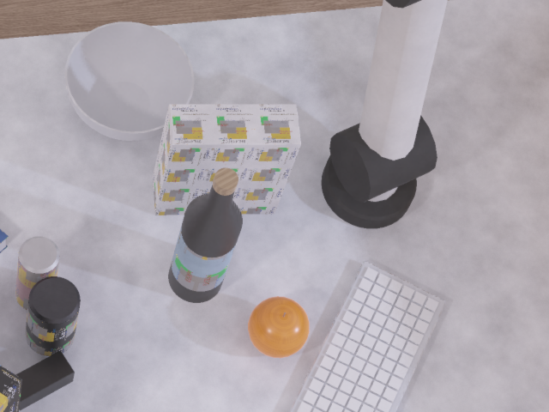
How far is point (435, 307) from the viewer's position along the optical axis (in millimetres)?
2356

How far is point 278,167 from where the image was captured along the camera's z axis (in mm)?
2269

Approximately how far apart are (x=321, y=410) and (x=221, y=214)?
0.33 m

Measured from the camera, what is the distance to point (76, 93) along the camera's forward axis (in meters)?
2.40

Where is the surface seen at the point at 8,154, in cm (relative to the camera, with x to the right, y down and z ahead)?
(-37.6, -7.3, 236.9)

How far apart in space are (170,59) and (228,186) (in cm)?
42.3

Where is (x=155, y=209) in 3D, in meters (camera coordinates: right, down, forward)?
(-0.167, 0.004, 2.359)

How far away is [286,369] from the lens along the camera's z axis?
7.527 feet

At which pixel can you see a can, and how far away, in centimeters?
[35,265], 215.4 centimeters

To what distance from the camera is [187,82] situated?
94.64 inches

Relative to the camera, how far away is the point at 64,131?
94.49 inches

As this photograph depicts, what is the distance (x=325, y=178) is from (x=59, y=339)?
0.46 m

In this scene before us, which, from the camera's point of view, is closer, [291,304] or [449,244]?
[291,304]

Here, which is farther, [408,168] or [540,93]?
[540,93]

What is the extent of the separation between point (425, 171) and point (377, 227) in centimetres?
12.1

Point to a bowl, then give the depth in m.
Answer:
(127, 79), 2.450 m

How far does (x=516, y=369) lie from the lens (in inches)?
92.66

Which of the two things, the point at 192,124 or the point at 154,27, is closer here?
the point at 192,124

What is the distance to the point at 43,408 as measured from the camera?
7.252 ft
